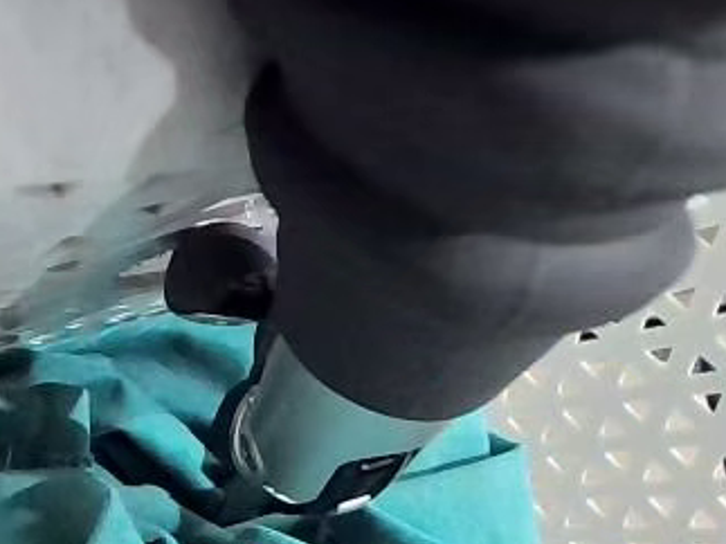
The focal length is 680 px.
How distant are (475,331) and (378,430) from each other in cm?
2.8

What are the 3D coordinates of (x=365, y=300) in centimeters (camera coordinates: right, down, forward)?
(0.0, 0.3, 7.8)

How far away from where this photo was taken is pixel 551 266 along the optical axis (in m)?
0.075

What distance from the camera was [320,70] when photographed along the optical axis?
0.209 ft

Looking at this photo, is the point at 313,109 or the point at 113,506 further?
the point at 113,506

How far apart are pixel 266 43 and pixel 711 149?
42 millimetres

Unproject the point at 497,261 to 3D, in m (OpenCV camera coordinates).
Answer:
(0.013, -0.001, 0.073)

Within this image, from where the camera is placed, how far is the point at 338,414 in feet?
0.320

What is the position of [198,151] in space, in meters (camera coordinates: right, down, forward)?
(-0.020, -0.015, 0.081)

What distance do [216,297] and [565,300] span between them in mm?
54

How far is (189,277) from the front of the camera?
10.8 centimetres

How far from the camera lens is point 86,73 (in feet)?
0.198

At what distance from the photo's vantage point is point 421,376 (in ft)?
0.290

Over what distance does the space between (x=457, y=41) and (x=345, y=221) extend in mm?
21

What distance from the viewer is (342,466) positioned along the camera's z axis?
0.108 metres

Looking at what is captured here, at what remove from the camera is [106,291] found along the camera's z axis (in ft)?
0.381

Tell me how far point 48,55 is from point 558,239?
2.06 inches

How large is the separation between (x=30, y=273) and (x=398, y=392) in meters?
0.055

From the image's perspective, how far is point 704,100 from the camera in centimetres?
6.3

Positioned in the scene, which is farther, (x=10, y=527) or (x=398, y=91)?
(x=10, y=527)
